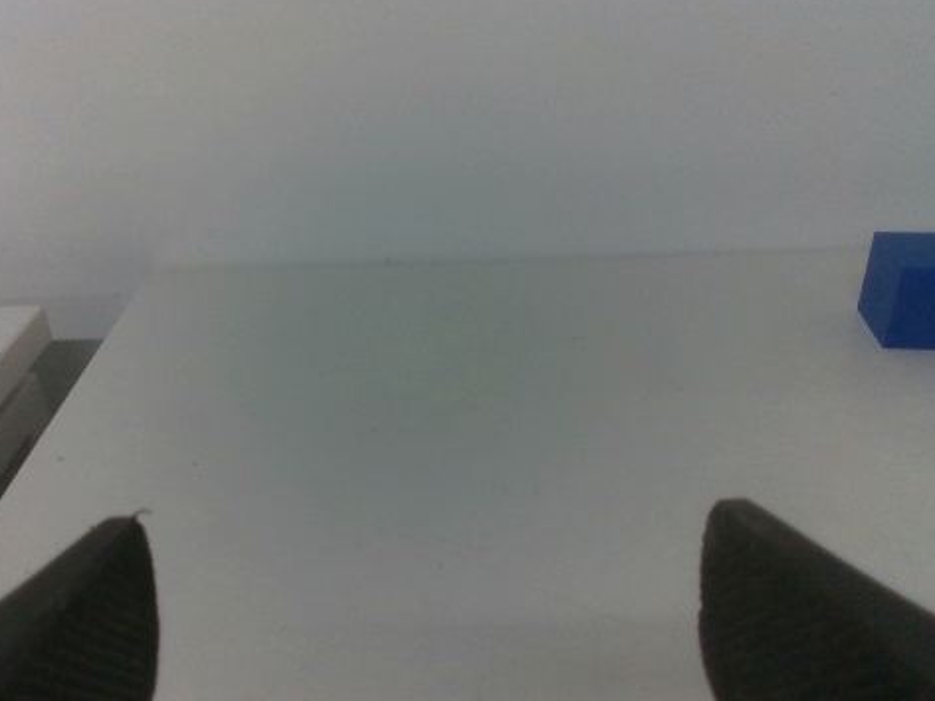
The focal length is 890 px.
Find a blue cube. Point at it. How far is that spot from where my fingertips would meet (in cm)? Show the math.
Where the fingertips would meet: pixel (436, 564), depth ≈ 11.9 cm
Blue cube: pixel (928, 288), depth ≈ 47.7 cm
Ahead = object depth - fingertip depth = 47.7 - 11.9 = 35.8 cm
Right of the fingertips ≈ 27.1 cm
Down from the fingertips ≈ -6.1 cm
Distance = √(ahead² + right² + down²) = √(35.8² + 27.1² + (-6.1)²) = 45.3 cm
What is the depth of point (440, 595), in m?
0.353
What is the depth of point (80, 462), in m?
0.444
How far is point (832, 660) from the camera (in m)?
0.085
